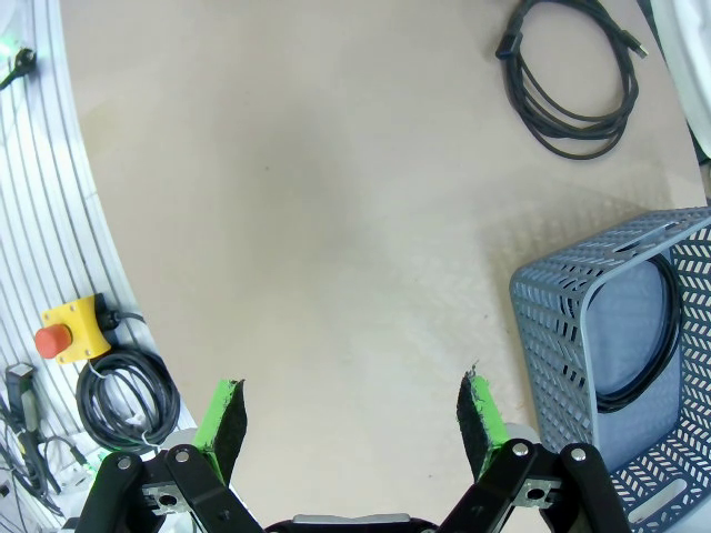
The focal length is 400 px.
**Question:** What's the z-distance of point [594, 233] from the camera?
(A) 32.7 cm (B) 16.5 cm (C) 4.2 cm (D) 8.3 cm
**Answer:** A

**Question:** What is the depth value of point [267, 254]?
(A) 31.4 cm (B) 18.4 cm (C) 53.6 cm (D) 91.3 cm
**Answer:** A

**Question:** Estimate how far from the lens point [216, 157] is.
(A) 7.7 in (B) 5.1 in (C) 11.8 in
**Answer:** C

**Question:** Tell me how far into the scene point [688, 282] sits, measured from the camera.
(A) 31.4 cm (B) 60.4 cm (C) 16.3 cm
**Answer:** A

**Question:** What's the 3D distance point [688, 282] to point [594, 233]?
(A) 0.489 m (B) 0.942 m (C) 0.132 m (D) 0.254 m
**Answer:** C

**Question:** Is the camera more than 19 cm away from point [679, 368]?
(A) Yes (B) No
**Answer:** A

